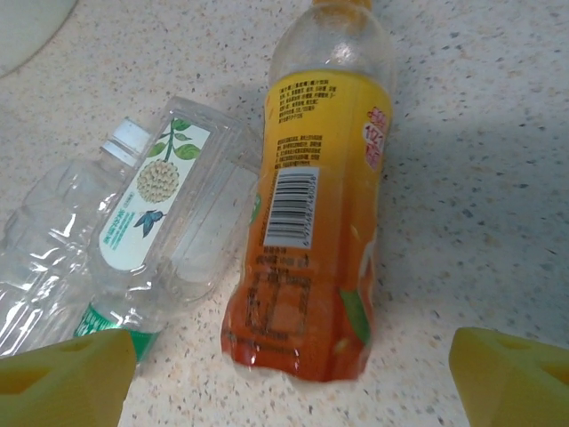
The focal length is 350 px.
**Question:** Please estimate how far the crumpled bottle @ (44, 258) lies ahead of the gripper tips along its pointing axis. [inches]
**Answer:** 3.4

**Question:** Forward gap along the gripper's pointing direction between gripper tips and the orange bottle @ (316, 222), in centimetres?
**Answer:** 4.9

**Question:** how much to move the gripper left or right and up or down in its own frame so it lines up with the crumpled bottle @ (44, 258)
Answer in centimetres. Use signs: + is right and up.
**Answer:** -13.0, -2.8

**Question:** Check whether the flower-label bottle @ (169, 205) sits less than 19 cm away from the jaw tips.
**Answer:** yes

